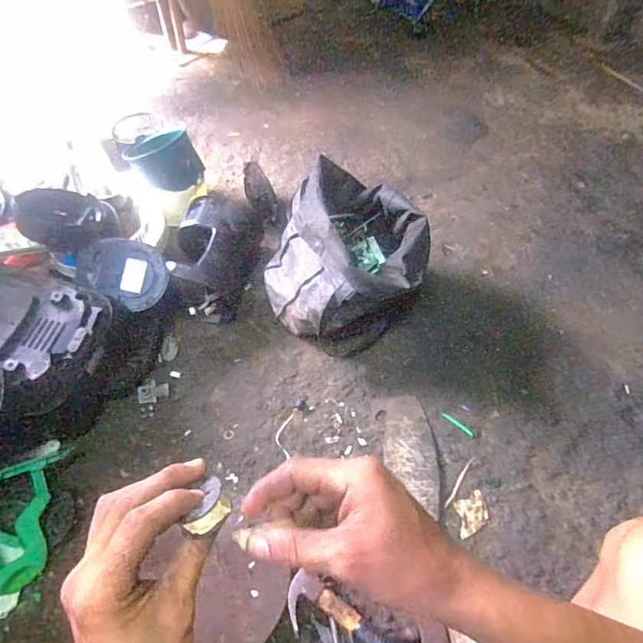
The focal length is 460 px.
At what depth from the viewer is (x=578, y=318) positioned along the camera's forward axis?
3.407 feet

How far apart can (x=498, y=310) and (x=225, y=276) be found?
2.050 ft

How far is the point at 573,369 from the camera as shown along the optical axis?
961 mm

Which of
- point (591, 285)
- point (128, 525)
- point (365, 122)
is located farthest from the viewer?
point (365, 122)

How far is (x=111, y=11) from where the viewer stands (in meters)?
1.73

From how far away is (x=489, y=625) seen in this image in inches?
10.01

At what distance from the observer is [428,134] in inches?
57.40

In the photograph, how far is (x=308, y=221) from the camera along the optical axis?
87.7 cm

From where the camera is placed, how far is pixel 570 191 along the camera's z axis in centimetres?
131.3

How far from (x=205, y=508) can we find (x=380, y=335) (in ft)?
2.48

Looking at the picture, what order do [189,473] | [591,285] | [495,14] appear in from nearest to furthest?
[189,473]
[591,285]
[495,14]

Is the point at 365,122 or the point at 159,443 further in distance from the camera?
the point at 365,122

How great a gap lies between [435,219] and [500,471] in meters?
0.69

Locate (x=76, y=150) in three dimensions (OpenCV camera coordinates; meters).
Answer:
(-0.689, -0.482, 1.306)

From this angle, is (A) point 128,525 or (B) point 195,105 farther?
(B) point 195,105

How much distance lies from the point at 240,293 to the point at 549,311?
709 millimetres

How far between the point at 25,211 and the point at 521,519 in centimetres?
111.8

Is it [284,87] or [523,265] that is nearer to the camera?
[523,265]

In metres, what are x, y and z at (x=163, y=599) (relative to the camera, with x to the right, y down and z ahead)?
(-0.092, 0.161, 0.266)

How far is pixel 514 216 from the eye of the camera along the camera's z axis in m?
1.24

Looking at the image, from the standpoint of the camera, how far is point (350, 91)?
5.279 ft

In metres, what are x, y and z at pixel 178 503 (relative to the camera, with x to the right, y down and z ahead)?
(-0.086, 0.109, 0.277)

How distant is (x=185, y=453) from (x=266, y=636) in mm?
345
